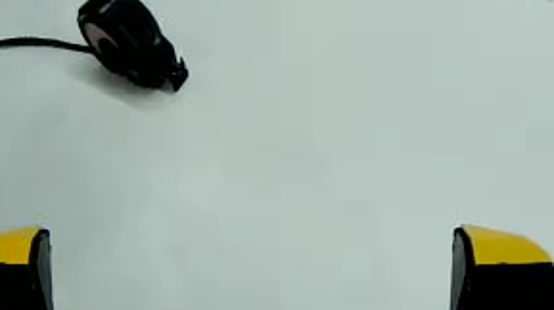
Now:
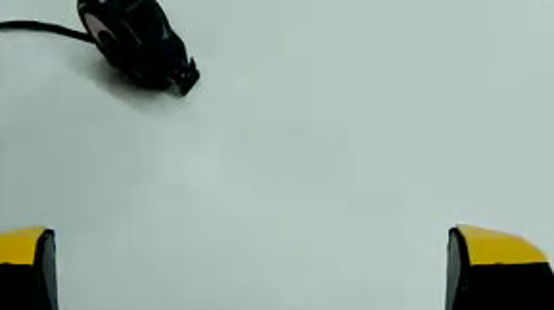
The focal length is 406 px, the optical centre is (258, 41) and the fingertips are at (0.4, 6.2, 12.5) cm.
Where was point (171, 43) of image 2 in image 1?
[163, 46]
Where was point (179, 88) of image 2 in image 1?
[172, 86]
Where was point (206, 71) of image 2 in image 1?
[194, 74]
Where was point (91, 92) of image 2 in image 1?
[90, 101]
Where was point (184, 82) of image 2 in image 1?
[175, 79]
